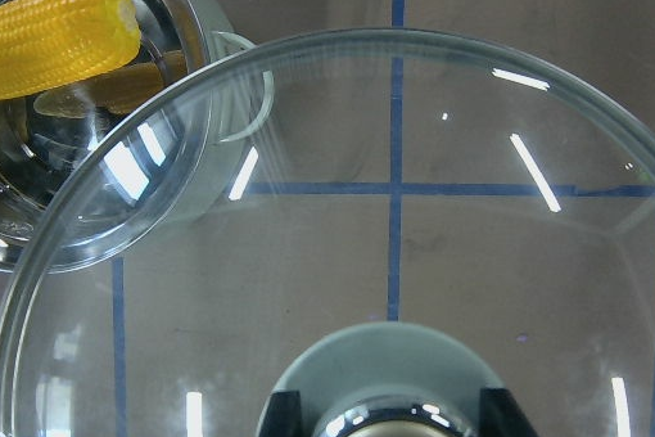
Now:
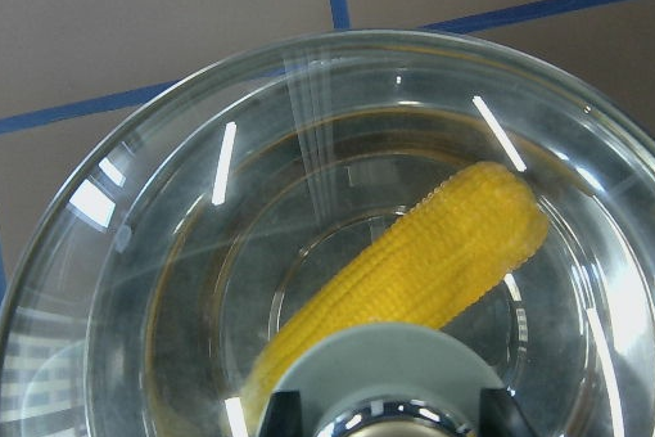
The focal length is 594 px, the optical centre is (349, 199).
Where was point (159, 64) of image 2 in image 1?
out of view
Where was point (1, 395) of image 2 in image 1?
out of view
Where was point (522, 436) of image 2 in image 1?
on the gripper
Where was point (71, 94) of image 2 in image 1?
out of view
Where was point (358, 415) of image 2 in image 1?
moved
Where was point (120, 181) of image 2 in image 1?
out of view
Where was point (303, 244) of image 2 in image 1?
hidden
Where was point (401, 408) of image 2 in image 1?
moved
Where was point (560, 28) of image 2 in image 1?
out of view
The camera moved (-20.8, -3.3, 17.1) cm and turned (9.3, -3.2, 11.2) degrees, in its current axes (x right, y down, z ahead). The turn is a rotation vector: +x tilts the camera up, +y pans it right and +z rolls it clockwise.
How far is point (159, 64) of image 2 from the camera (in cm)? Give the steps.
In image 1: out of view, so can't triangulate
Estimated depth ≈ 36.8 cm
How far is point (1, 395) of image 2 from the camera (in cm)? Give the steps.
In image 1: out of view, so can't triangulate
Estimated depth ≈ 19.4 cm
